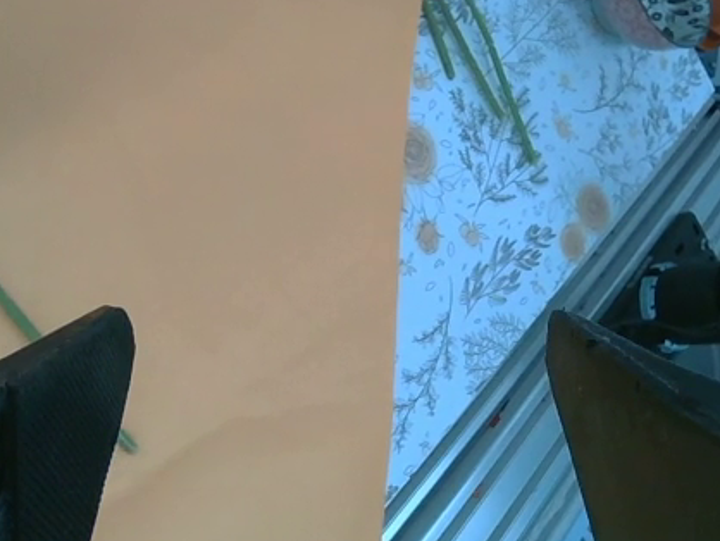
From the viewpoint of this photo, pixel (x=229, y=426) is 34.2 cm away.
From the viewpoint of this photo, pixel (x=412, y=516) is 40.3 cm away.
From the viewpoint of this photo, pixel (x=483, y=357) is 44.7 cm away.
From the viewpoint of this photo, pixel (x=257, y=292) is 35.9 cm away.
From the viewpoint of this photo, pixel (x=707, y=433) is 8.5 cm away.
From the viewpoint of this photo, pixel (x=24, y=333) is 29.2 cm away.
